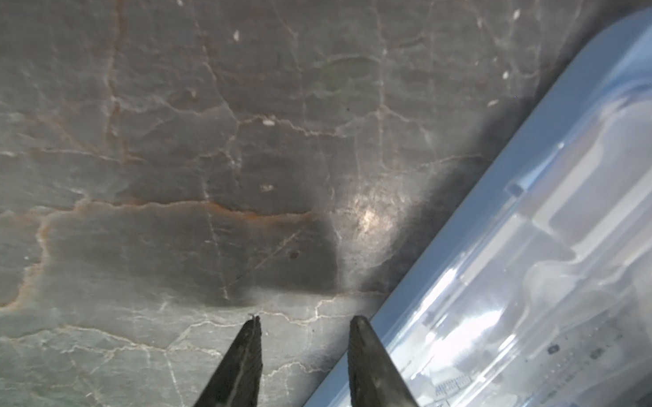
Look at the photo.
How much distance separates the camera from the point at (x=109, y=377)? Roughly 11.3 centimeters from the viewpoint.
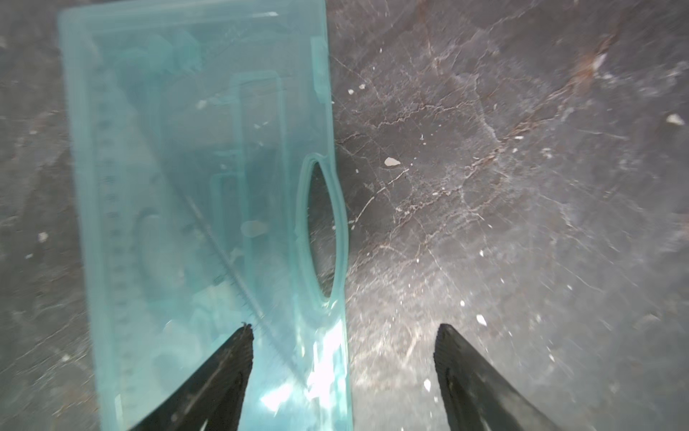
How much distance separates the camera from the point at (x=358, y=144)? Roughly 14.5 centimeters from the viewpoint.
